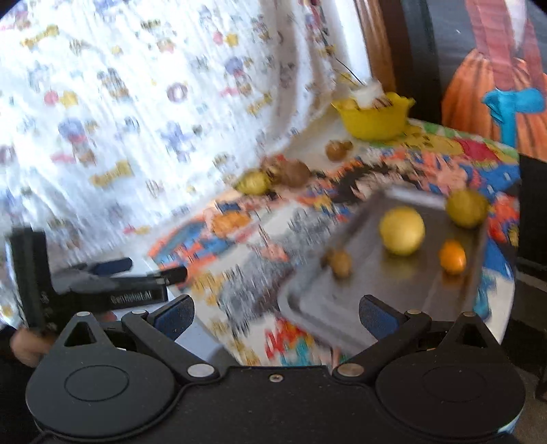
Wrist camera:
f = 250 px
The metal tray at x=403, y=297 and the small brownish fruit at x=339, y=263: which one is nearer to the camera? the metal tray
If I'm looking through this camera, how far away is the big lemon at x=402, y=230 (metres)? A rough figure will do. around 0.29 metres
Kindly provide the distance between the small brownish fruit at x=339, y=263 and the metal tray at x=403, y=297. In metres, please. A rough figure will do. around 0.09 metres
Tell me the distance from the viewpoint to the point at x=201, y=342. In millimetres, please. around 278 millimetres
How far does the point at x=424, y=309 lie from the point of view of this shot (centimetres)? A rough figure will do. around 24 centimetres
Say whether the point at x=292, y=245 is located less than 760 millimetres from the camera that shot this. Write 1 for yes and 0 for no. 1
